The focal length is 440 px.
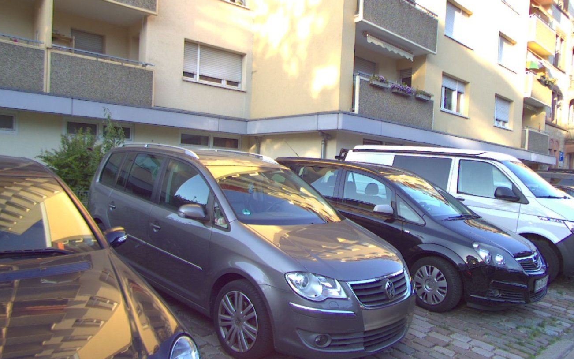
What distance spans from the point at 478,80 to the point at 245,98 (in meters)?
10.4

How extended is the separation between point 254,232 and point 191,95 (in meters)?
11.1

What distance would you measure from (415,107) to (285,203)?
11668mm

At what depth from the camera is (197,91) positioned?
13941 millimetres

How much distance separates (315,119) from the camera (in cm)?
1232

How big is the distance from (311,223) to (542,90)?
2414cm

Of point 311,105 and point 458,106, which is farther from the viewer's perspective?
point 458,106

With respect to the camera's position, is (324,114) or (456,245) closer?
(456,245)

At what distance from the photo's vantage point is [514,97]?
22.4 meters

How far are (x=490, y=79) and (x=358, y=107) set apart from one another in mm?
10239

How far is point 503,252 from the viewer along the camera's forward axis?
498cm

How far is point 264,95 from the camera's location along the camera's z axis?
14.9m

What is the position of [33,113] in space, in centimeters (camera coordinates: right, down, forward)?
(-655, -163, 1092)

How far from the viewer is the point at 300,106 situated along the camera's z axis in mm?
13686

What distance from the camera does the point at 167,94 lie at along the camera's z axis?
13.3 meters

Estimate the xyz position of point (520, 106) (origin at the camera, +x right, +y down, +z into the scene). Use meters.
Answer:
(11.63, -3.49, 22.72)

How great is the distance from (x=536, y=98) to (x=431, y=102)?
38.9 feet

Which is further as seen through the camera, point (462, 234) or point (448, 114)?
point (448, 114)

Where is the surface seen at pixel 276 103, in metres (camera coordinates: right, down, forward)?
(-0.38, -2.41, 14.48)

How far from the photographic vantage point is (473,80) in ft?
61.3

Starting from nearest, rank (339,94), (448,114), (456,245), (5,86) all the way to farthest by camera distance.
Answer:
(456,245) < (5,86) < (339,94) < (448,114)

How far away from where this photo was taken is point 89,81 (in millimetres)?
11393

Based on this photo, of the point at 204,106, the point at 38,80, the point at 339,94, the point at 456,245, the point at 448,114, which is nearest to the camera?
the point at 456,245
